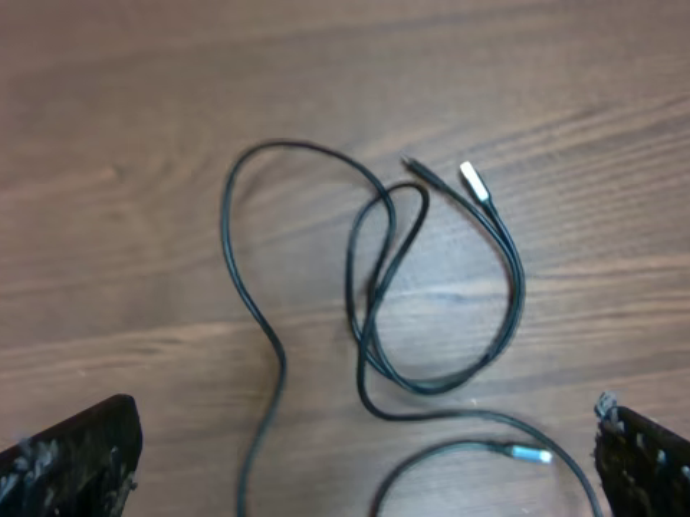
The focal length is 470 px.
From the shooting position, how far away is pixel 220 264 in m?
0.343

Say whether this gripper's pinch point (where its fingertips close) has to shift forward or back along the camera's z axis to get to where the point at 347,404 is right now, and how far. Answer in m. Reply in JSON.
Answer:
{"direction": "forward", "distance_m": 0.231}

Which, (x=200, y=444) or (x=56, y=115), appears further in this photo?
(x=56, y=115)

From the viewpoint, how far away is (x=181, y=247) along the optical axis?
1.134 ft

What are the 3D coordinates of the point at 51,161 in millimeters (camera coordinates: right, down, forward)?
(-217, -72, 358)

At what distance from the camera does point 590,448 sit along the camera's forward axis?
316mm

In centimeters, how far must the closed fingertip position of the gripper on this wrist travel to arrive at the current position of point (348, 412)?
24.2

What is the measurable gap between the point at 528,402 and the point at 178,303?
0.257 m

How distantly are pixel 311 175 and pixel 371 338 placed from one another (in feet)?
0.416

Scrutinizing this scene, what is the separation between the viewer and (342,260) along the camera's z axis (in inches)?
13.38

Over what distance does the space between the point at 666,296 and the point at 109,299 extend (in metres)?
0.404

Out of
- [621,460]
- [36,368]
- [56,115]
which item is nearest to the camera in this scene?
[621,460]

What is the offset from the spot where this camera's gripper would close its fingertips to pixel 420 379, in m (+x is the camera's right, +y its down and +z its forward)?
(0.048, 0.052, 0.232)

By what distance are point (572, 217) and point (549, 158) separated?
0.158 ft

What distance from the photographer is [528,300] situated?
1.086ft

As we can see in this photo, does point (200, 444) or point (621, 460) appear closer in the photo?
point (621, 460)

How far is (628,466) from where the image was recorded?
0.081 metres

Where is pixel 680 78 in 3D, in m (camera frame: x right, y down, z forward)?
(0.266, -0.143, 0.349)

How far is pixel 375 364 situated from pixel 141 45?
300 millimetres

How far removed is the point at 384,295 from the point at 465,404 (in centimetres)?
9.5

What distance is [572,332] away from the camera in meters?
0.326

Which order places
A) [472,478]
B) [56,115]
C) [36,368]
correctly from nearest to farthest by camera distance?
[472,478] → [36,368] → [56,115]

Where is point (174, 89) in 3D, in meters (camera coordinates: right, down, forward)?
(-0.128, -0.128, 0.363)

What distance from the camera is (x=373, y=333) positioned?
1.076ft

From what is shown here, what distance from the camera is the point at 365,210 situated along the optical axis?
0.343 m

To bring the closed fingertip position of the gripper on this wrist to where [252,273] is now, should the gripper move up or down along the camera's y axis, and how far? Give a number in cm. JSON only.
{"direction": "up", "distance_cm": 2.3}

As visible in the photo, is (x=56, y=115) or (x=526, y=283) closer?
(x=526, y=283)
